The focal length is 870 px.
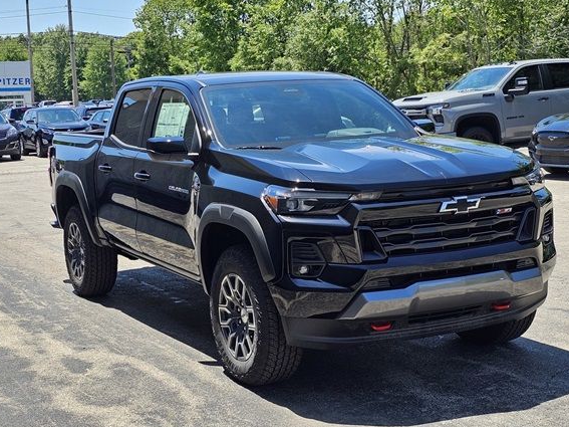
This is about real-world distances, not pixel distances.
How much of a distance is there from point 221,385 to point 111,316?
7.16 ft

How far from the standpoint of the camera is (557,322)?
21.0ft

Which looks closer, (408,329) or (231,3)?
(408,329)

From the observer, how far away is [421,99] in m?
18.0

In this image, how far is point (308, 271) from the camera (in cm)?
461

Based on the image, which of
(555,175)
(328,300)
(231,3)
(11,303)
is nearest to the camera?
(328,300)

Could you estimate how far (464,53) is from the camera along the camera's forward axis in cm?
3239

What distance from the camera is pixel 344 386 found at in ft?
17.0

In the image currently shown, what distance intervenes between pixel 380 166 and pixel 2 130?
24.9m

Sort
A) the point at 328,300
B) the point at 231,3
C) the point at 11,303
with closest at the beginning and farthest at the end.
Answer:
the point at 328,300 < the point at 11,303 < the point at 231,3

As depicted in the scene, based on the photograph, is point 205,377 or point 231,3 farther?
point 231,3

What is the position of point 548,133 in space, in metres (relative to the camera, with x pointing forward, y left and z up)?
(14.77, -4.48, 1.36)

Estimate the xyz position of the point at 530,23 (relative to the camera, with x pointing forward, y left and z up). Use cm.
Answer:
(3051, -862, 665)

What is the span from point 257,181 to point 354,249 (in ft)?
2.53

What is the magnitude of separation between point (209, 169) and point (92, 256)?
8.39 feet

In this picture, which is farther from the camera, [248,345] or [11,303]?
[11,303]

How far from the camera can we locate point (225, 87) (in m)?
6.13

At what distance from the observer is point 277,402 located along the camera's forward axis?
4.95 m

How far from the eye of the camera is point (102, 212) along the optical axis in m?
7.19

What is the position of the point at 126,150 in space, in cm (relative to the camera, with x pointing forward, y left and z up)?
(682, 123, 49)

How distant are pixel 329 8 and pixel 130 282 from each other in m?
24.9

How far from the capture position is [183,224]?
5.79 metres

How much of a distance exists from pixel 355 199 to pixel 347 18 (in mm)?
28377
